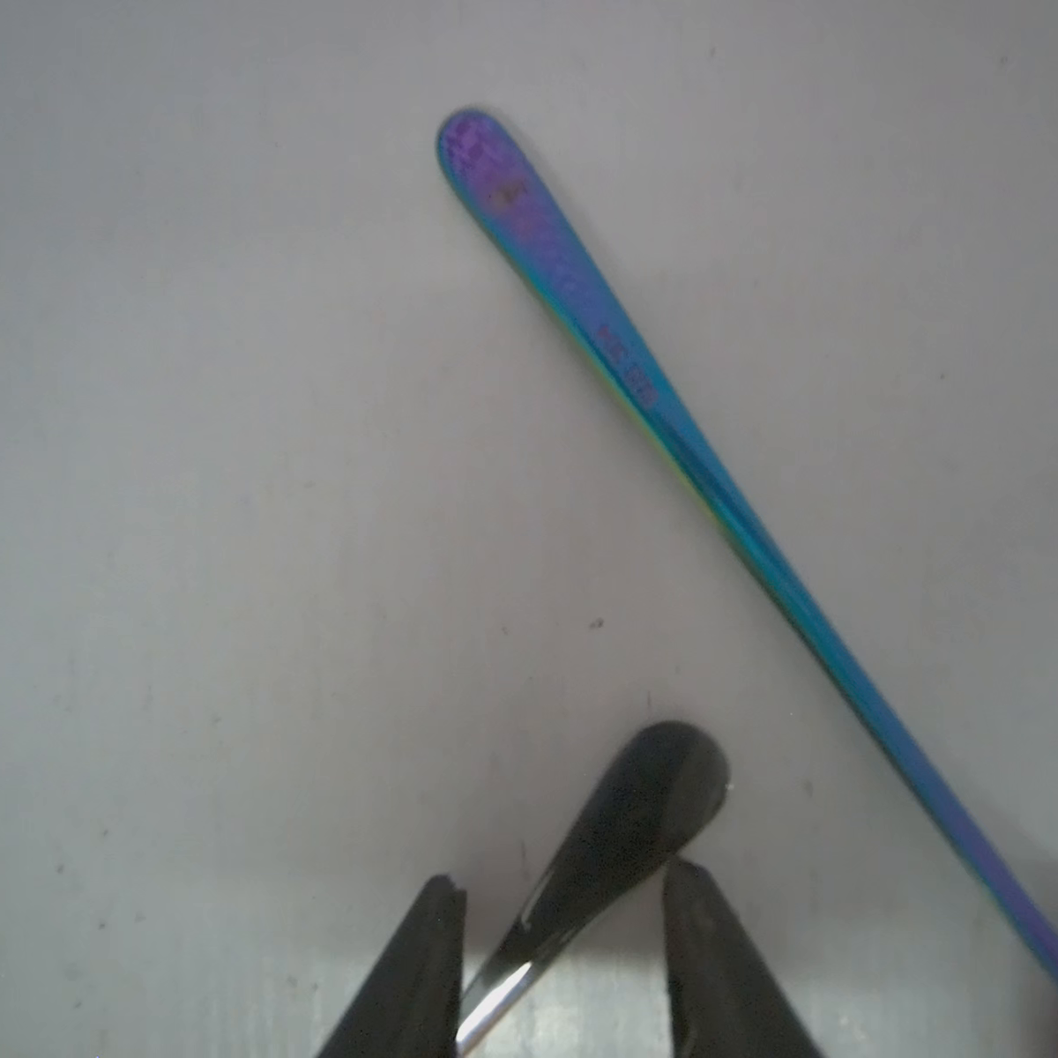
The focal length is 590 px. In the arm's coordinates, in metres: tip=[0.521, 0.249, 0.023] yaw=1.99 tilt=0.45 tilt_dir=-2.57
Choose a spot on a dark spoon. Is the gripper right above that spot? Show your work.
Dark spoon: pixel (637, 804)
Spot straight below the gripper: (532, 865)
Offset right in the picture ≈ 0.018 m
Offset up in the picture ≈ 0.013 m
Picture right, in the arm's axes = (cos(yaw), sin(yaw)) = (cos(1.99), sin(1.99)) = (-0.407, 0.913)
Picture up, in the arm's axes = (-sin(yaw), cos(yaw)) = (-0.913, -0.407)
Move = offset right * picture right + offset up * picture up = 0.018 * (-0.407, 0.913) + 0.013 * (-0.913, -0.407) = (-0.019, 0.011) m
Goal = tip + move = (0.521, 0.249) + (-0.019, 0.011) = (0.502, 0.260) m
Distance to move = sqrt((-0.019)^2 + 0.011^2) = 0.022 m
Lined up (within 0.02 m)? 0.022 >= 0.02, so no
